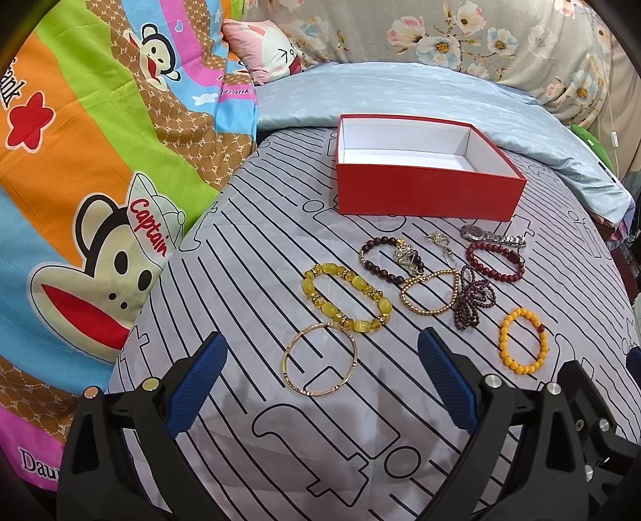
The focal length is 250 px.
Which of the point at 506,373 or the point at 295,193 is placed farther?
the point at 295,193

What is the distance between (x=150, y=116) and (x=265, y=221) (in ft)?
0.92

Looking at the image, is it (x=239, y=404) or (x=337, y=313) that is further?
(x=337, y=313)

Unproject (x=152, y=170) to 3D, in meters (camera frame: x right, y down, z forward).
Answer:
(-0.219, -0.118, 0.252)

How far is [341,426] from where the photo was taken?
144mm

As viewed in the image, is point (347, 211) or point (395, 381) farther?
point (347, 211)

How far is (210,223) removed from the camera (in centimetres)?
28.9

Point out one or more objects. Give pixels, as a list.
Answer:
- gold bangle (319, 360)

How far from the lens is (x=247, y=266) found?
0.24 meters

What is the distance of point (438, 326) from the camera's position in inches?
7.28

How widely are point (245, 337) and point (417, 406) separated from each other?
148 millimetres

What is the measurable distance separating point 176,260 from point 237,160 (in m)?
0.27

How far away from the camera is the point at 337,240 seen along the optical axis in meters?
0.25

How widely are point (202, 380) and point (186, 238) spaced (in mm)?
247

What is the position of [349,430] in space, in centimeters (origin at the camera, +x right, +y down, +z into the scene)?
(2.0, 11.8, 14.1)

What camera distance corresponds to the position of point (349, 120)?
0.35m

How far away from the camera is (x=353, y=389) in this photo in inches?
6.35

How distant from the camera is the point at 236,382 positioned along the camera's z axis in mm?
170
